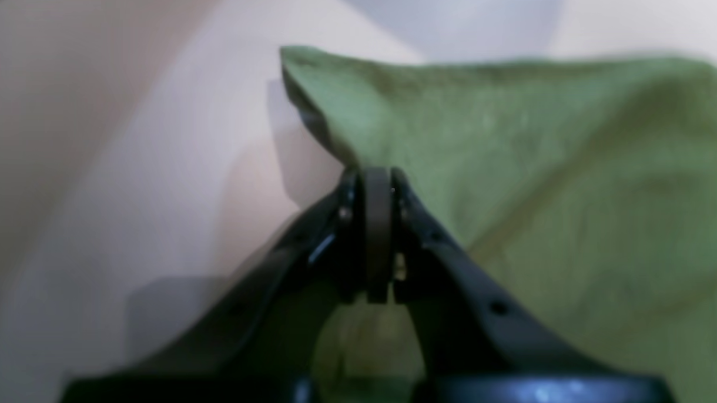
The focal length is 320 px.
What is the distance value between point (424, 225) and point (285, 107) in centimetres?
11.5

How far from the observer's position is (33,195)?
0.167m

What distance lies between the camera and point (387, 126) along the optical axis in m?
0.154

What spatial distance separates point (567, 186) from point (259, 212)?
156 mm

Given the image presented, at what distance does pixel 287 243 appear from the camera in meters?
0.084

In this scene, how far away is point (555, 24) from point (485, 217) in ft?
0.382

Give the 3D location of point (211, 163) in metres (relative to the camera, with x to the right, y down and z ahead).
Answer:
(-0.076, -0.020, 0.167)

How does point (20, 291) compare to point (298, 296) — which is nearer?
point (298, 296)

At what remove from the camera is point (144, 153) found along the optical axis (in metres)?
0.169

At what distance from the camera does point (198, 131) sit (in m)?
0.170

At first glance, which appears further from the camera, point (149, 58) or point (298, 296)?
point (149, 58)

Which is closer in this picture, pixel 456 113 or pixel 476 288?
pixel 476 288

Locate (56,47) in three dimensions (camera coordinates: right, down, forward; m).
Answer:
(-0.166, -0.085, 0.179)

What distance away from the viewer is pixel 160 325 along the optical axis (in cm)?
16.2

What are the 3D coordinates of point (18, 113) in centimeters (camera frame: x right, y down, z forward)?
(-18.1, -4.7, 17.4)

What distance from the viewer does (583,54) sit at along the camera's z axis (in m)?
0.168

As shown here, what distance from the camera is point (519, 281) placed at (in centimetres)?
14.8

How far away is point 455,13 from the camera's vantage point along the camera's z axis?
0.174 meters

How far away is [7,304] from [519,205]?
0.258 meters

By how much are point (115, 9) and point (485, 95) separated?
0.681 ft

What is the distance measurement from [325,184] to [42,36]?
179 millimetres
